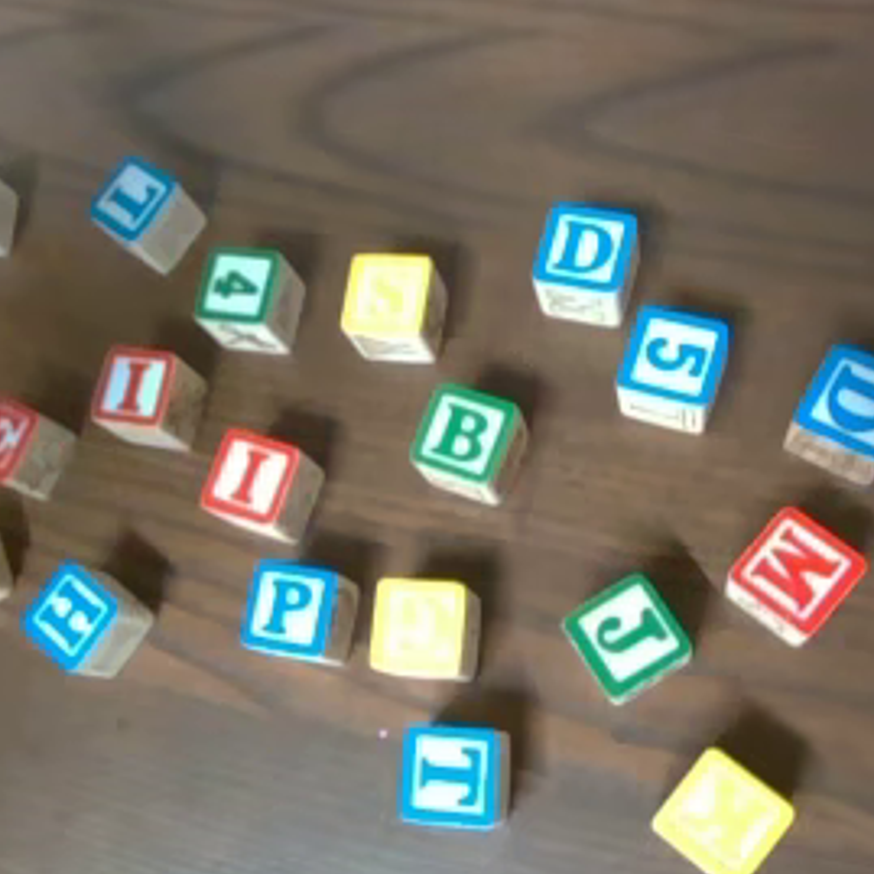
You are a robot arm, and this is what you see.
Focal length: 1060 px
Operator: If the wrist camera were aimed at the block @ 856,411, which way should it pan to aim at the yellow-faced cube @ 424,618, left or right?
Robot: left
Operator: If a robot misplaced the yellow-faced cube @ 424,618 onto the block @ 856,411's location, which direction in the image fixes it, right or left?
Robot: left
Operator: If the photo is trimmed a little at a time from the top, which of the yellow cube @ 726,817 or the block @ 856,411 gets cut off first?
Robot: the block
